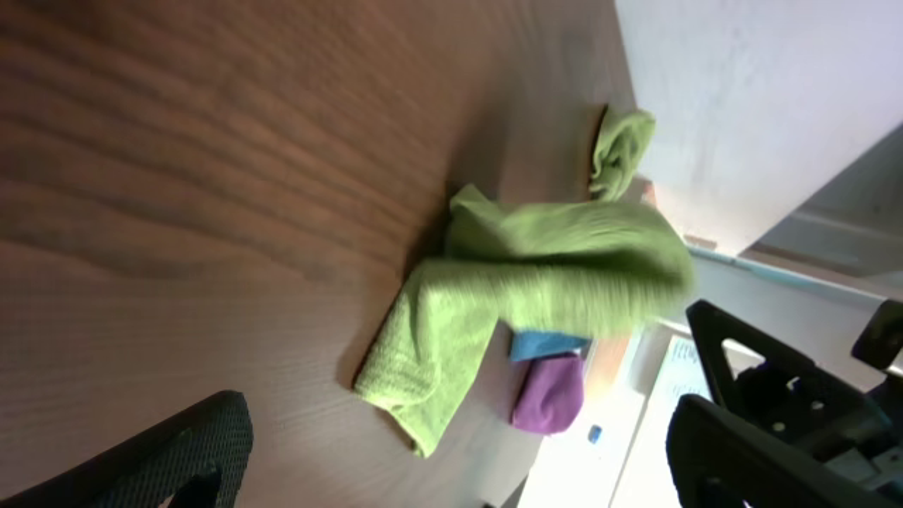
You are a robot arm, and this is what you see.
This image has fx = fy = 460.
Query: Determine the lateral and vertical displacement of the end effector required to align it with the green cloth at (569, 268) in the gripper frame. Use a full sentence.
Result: The in-plane displacement from the gripper axis to the green cloth at (569, 268) amounts to 75 mm to the right and 68 mm down.
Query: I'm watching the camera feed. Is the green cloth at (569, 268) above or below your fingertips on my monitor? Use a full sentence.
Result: The green cloth at (569, 268) appears above the fingertips in the shot.
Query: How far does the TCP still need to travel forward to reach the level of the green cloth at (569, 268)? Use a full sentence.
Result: The axial distance from the jaws to the green cloth at (569, 268) is 194 mm.
